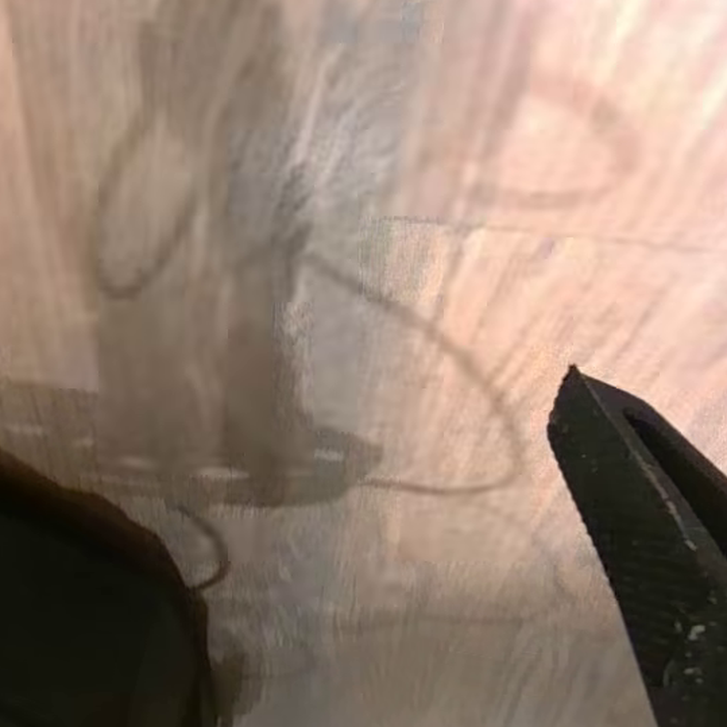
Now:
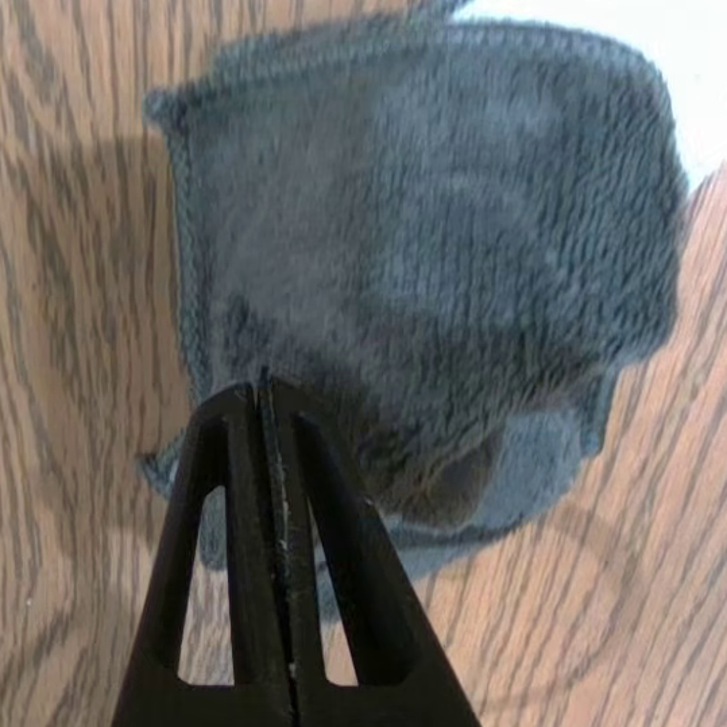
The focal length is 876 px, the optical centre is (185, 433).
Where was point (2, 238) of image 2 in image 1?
out of view
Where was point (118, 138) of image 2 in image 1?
out of view
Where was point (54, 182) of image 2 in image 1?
out of view
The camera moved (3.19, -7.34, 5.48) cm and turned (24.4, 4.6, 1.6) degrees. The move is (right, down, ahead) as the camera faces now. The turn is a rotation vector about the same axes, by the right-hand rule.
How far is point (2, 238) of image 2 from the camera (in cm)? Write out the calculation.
In image 1: out of view, so can't triangulate
Depth by eye ≈ 20.5 cm
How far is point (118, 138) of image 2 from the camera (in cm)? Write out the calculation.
In image 1: out of view, so can't triangulate
Depth by eye ≈ 19.1 cm
